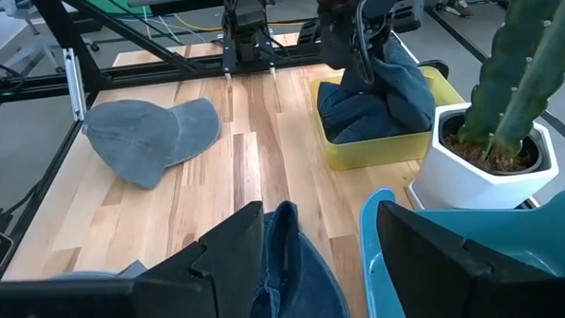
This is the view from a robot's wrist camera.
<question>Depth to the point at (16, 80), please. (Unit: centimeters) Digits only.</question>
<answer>79</answer>
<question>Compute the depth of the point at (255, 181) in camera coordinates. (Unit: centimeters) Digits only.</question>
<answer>51</answer>
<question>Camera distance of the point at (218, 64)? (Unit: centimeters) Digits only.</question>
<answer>79</answer>
